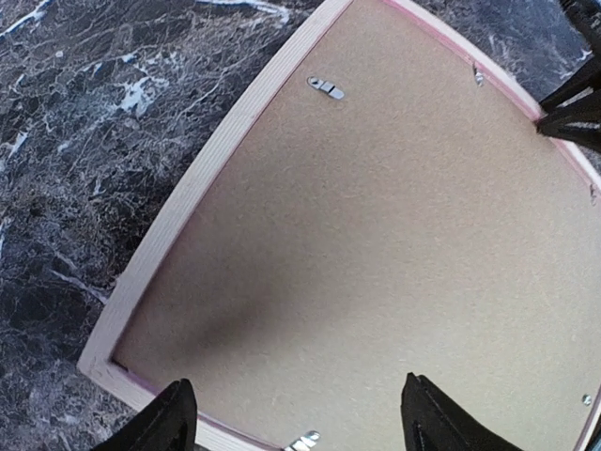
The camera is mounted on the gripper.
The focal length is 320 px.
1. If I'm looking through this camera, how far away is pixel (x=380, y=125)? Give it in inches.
7.5 in
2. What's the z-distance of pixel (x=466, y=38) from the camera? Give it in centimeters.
23.6 cm
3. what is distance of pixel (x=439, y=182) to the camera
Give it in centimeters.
19.1 cm
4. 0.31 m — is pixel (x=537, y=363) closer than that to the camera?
yes
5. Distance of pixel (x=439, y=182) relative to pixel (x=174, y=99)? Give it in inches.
6.9 in
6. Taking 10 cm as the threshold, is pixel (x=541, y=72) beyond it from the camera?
yes
